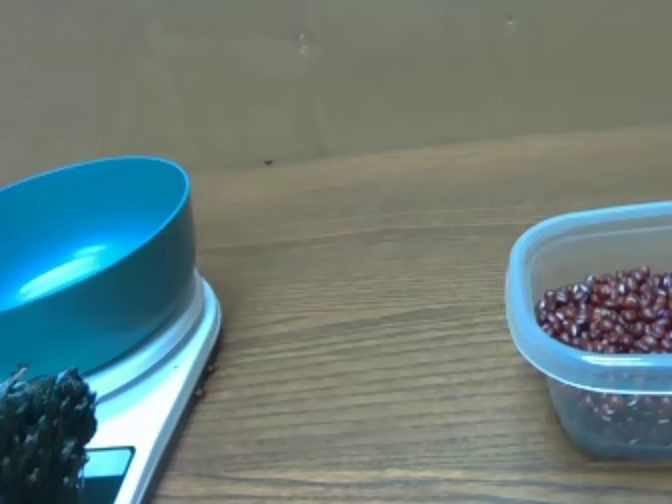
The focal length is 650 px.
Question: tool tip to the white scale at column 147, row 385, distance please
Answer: Approximately 0.299 m

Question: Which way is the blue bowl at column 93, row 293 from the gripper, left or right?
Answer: Left

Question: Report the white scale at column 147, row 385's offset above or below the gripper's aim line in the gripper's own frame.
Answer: Down 0.176 m

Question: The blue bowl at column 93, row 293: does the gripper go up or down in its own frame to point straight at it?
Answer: Down

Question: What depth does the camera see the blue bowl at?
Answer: Approximately 0.309 m

